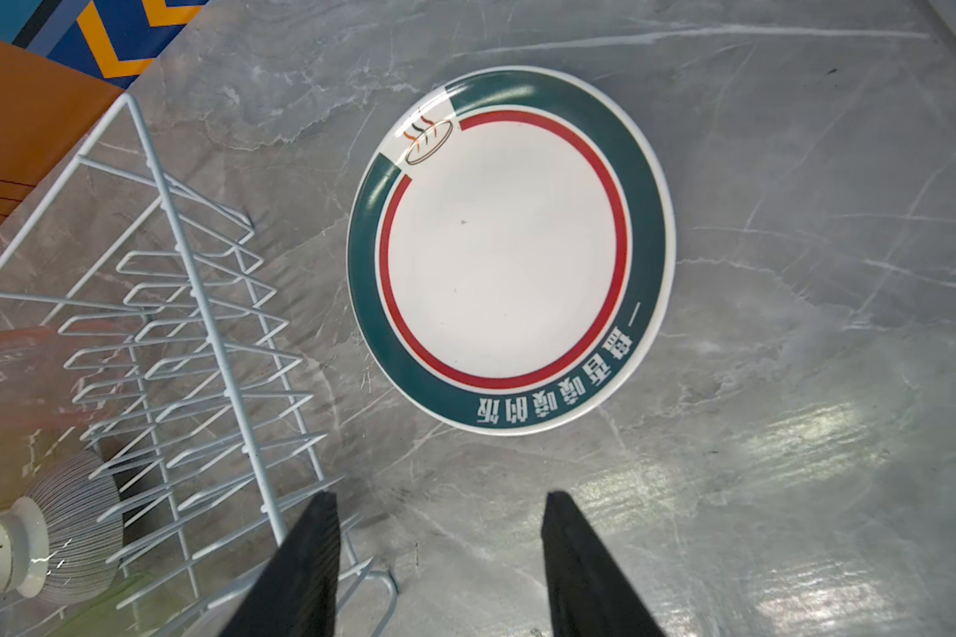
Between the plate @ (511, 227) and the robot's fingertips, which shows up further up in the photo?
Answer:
the plate @ (511, 227)
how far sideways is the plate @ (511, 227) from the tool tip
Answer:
3.7 centimetres to the right
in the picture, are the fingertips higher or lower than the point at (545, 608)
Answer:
higher
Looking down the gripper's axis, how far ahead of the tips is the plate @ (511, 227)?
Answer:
17.0 centimetres
